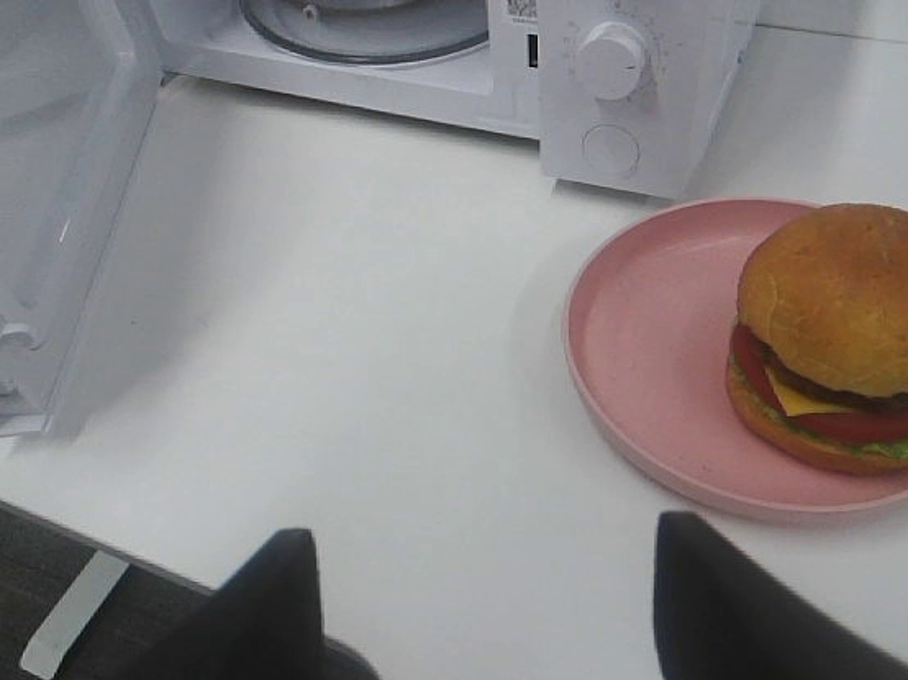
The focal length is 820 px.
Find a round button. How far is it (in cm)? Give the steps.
Location: (608, 148)
Opposite edges: (584, 149), (638, 149)
Span in pixels = 638 - 584 = 54 px
Real span ~ 3.3 cm
Depth = focal length * real span / span in pixels = 820 * 3.3 / 54 = 50.1 cm
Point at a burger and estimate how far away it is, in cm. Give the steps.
Location: (867, 326)
Opposite edges: (847, 472), (878, 205)
Span in pixels = sqrt((878 - 847)**2 + (472 - 205)**2) = 269 px
Real span ~ 11.8 cm
Depth = focal length * real span / span in pixels = 820 * 11.8 / 269 = 36.0 cm
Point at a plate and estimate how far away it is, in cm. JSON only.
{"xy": [648, 318], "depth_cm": 45.7}
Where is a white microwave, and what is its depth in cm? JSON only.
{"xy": [620, 82], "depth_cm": 44.0}
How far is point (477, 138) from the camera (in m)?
0.592
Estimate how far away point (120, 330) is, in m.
0.497
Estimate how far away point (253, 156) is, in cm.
60.0
